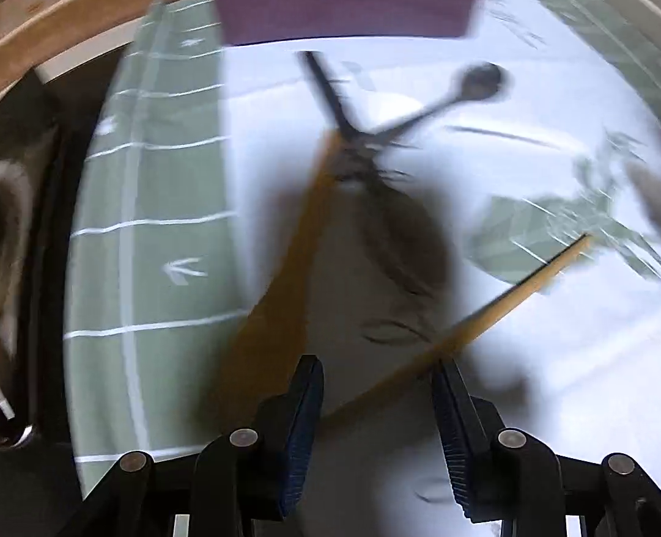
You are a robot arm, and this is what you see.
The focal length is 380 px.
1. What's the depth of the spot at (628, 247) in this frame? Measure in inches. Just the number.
5.5
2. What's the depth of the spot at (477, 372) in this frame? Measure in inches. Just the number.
4.8
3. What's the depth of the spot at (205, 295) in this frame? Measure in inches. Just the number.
5.5
